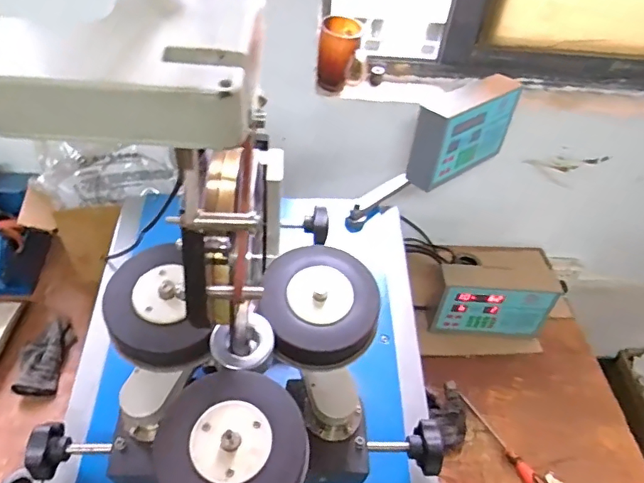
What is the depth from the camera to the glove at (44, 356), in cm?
92.5
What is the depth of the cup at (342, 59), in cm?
95.2
